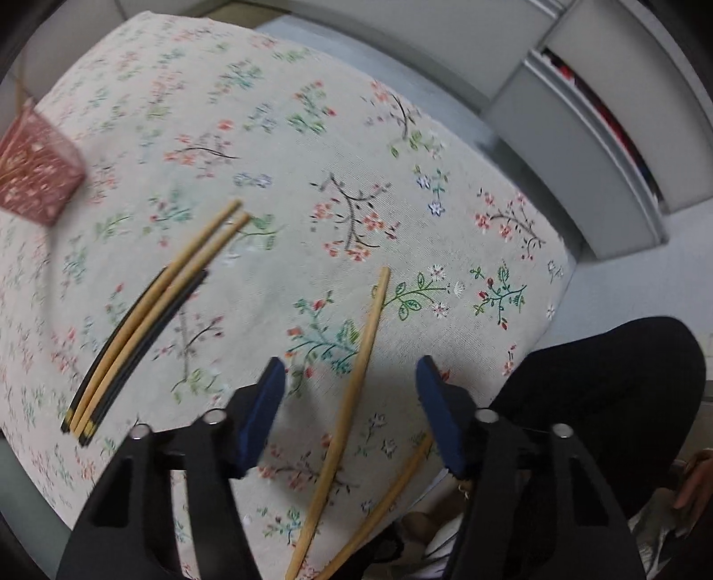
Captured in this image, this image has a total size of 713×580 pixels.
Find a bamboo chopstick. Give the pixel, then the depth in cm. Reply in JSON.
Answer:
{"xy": [352, 393], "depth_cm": 13.3}

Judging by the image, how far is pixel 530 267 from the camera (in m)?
0.147

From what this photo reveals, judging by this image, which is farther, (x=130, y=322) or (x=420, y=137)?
(x=420, y=137)

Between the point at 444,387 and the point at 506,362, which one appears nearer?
the point at 444,387

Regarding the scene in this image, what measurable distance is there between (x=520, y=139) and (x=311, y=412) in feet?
1.903

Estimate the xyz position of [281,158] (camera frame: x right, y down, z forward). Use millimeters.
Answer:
(-41, -80, 142)

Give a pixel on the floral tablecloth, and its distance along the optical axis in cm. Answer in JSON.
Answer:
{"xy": [276, 147], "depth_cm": 14.3}

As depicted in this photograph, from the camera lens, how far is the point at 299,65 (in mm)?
150

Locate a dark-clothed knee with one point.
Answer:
(602,402)

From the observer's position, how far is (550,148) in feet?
1.190

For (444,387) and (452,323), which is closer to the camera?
(444,387)

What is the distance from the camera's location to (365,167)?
0.477ft

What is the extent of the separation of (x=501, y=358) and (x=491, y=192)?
0.335 ft

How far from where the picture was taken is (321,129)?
0.478 feet

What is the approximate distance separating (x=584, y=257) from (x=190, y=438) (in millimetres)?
768

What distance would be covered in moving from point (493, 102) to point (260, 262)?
1.762ft

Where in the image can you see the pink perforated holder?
(34, 172)

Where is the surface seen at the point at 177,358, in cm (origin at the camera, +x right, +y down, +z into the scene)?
(-9.7, 3.5, 12.7)

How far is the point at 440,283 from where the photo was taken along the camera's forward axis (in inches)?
5.61

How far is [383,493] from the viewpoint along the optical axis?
0.129 meters

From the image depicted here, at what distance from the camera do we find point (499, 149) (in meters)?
0.525
